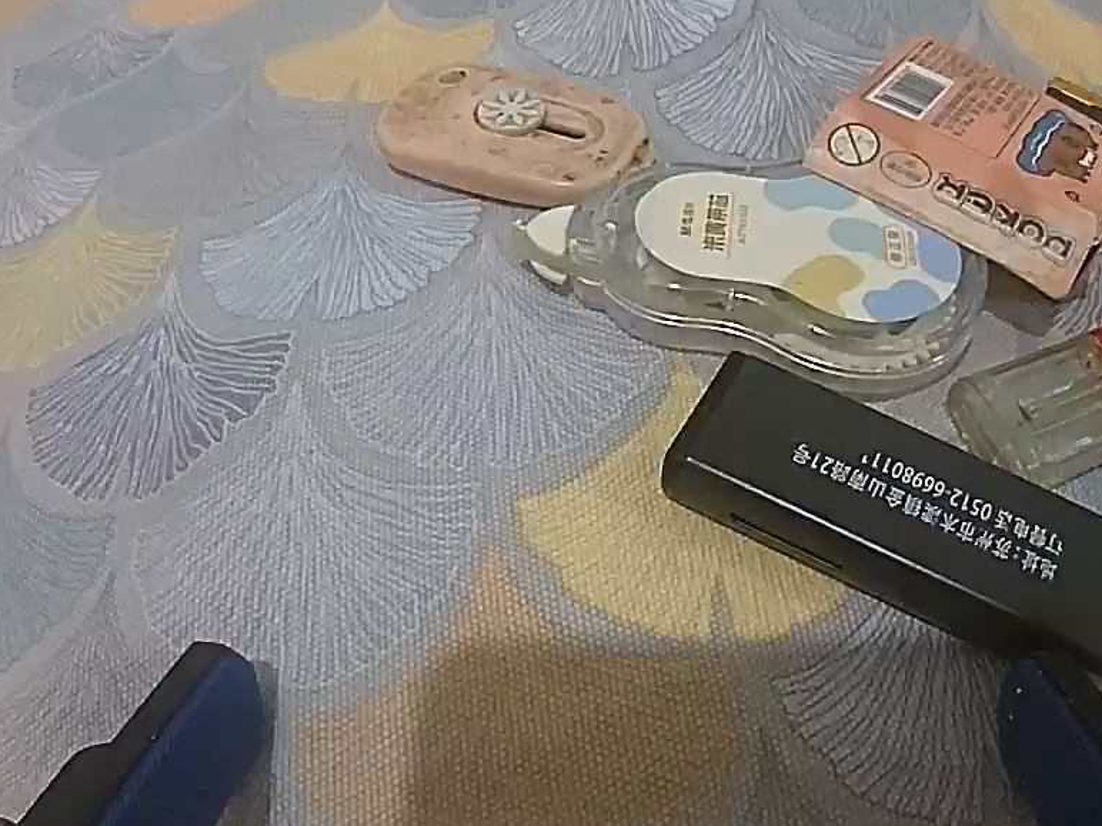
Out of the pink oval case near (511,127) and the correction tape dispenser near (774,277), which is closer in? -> correction tape dispenser
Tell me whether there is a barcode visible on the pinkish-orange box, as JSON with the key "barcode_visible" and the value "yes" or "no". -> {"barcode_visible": "yes"}
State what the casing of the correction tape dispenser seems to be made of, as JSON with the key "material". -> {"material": "clear plastic"}
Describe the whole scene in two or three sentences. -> Several small items, including a pink poker card box, a correction tape dispenser, a pinkish sliding cutter, a black box with Chinese text and a clear object, lie on a cloth with a fan-shaped leaf pattern. They are grouped toward the upper and right parts of the view. Two dark blue and black gripper fingers show at the bottom corners.
